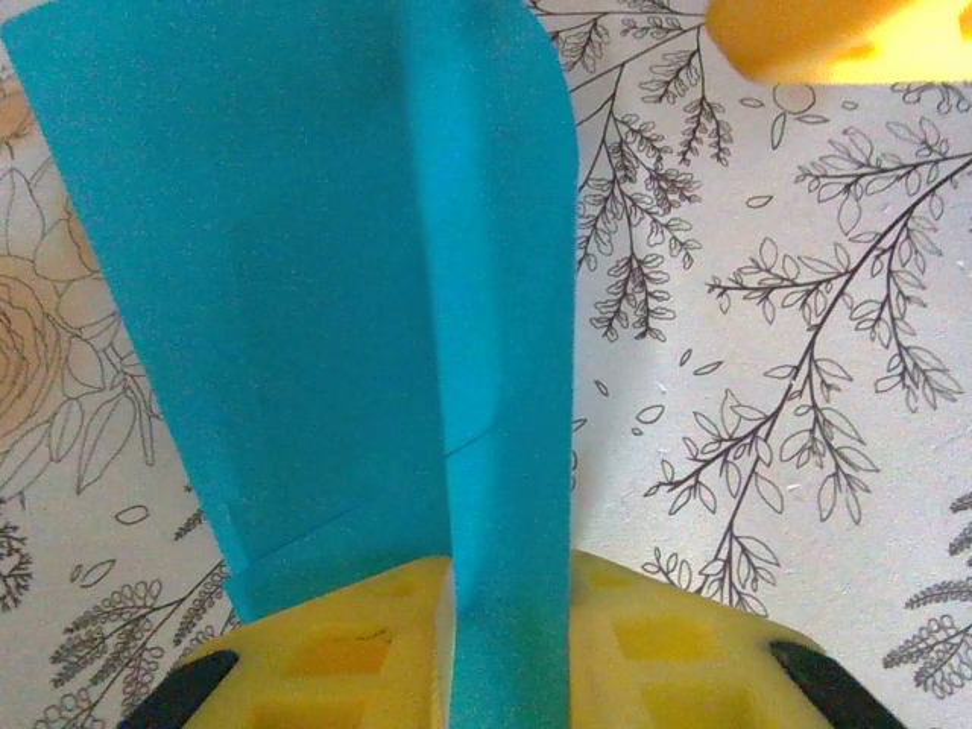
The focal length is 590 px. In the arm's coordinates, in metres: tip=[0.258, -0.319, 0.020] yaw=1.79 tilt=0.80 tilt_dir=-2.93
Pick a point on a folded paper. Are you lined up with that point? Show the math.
Folded paper: at (334, 275)
Spot straight below the gripper: (502, 581)
Gap right in the image ≈ -0.031 m
Gap up in the image ≈ 0.054 m
Image right, in the arm's axes = (cos(yaw), sin(yaw)) = (cos(1.79), sin(1.79)) = (-0.217, 0.976)
Image up, in the arm's axes = (-sin(yaw), cos(yaw)) = (-0.976, -0.217)
Move = gap right · image right + gap up · image up = -0.031 · (-0.217, 0.976) + 0.054 · (-0.976, -0.217) = (-0.046, -0.042) m
Target = tip + move = (0.258, -0.319) + (-0.046, -0.042) = (0.212, -0.361) m
Distance to move = √((-0.046)² + (-0.042)²) = 0.062 m
Lined up (within 0.02 m)? 0.062 ≥ 0.02, so no
